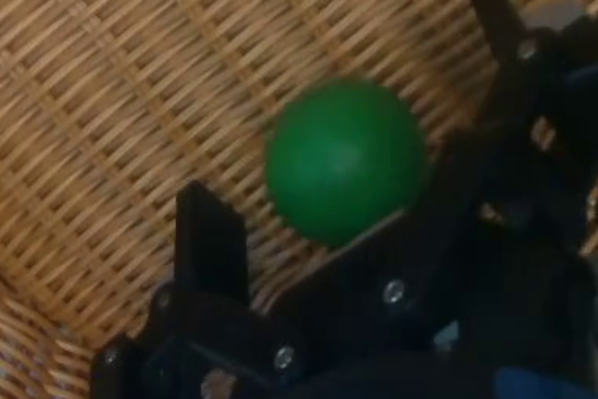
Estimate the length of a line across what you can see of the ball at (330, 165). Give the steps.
Physical size ≈ 4.4 cm
Edges: (273, 201), (413, 113)
Size in the image = √((413 - 273)² + (201 - 113)²) = 165 px
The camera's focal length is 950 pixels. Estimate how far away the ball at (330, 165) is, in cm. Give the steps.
Distance = focal length · physical size / size in the image = 950 · 4.4 / 165 = 25.3 cm
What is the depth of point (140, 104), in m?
0.28
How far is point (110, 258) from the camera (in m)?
0.30
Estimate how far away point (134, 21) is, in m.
0.27
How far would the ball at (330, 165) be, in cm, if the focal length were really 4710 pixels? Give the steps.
Distance = focal length · physical size / size in the image = 4710 · 4.4 / 165 = 125.6 cm
